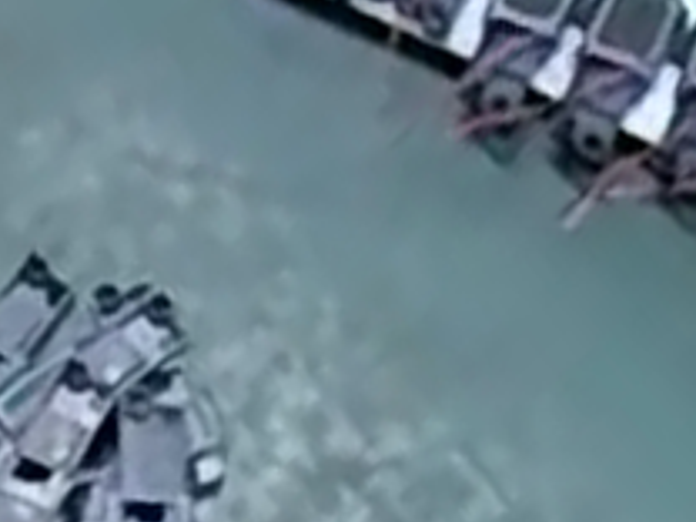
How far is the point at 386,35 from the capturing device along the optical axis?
0.416 meters

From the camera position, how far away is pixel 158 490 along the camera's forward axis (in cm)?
37.3

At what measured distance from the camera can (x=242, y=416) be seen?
38.2 cm

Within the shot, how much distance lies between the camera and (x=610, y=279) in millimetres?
394

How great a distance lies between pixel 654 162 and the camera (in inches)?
15.82

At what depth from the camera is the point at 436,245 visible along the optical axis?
0.400 m

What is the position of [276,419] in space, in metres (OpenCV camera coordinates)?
(-0.012, 0.026, 0.383)

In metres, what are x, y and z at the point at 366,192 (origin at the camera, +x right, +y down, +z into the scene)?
(0.003, -0.012, 0.406)

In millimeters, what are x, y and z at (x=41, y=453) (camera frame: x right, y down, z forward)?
(-49, 31, 374)

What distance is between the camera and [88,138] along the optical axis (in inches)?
16.27

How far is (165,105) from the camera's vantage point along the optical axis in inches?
16.38

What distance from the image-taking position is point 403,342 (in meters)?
0.391
